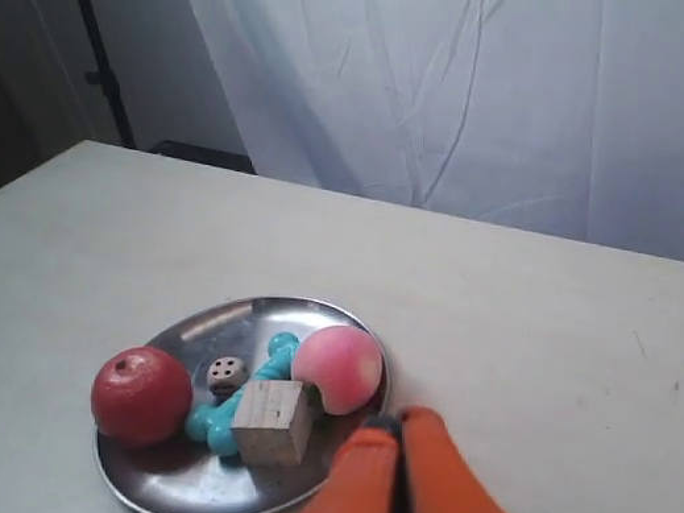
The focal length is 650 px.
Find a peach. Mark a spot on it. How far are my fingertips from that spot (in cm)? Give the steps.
Where the fingertips would meet: pixel (401, 461), depth ~ 12.0 cm
Peach: pixel (338, 371), depth ~ 53.5 cm
Forward = object depth - fingertip depth = 53.5 - 12.0 = 41.5 cm
Right of the fingertips ~ -5.4 cm
Down from the fingertips ~ 3.6 cm
Distance = sqrt(forward**2 + right**2 + down**2) = sqrt(41.5**2 + (-5.4)**2 + 3.6**2) = 42.0 cm
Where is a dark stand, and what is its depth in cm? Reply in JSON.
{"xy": [104, 67], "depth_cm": 108.0}
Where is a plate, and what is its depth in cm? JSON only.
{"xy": [183, 489], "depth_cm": 52.7}
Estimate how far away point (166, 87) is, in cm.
131.8
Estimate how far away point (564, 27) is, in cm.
73.4
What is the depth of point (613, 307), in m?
0.647
